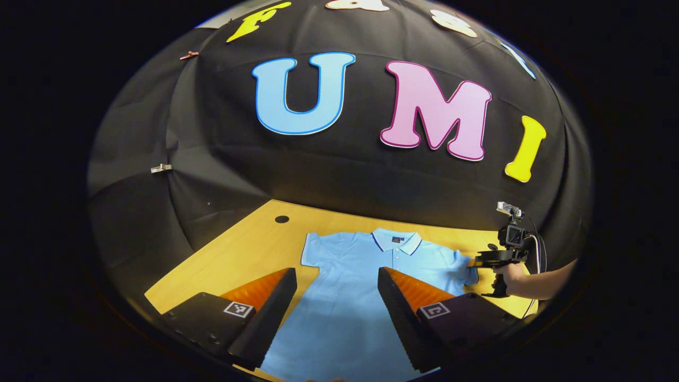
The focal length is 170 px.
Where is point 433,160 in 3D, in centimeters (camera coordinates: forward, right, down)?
(43.6, 25.8, -11.2)

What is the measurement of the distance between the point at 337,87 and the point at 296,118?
155 mm

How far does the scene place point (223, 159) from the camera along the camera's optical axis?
56.0 centimetres

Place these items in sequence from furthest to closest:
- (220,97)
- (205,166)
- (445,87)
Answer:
1. (205,166)
2. (220,97)
3. (445,87)

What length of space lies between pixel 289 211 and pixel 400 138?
0.48 m

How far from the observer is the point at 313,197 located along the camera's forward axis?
0.64m

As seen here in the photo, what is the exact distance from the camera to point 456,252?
0.42 metres

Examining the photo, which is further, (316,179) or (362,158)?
(316,179)

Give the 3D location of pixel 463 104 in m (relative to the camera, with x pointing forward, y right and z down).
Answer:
(0.319, 0.334, -0.286)

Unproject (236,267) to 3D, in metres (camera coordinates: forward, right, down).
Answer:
(0.331, -0.267, 0.206)

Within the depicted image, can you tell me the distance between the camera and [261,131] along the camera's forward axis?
1.583 feet

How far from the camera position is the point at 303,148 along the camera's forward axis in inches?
19.59

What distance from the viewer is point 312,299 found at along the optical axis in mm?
286

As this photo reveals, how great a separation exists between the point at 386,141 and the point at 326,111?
0.19 metres

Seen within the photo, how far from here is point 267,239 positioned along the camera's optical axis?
0.47 m

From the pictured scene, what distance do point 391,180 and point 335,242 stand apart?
27.2 centimetres

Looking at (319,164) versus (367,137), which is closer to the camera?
(367,137)

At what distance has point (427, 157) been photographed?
43.6 centimetres

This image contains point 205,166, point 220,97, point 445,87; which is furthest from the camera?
point 205,166

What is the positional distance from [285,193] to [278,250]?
0.30 meters

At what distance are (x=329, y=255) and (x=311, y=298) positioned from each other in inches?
6.37

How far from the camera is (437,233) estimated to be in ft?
1.73

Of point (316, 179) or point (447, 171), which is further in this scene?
point (316, 179)
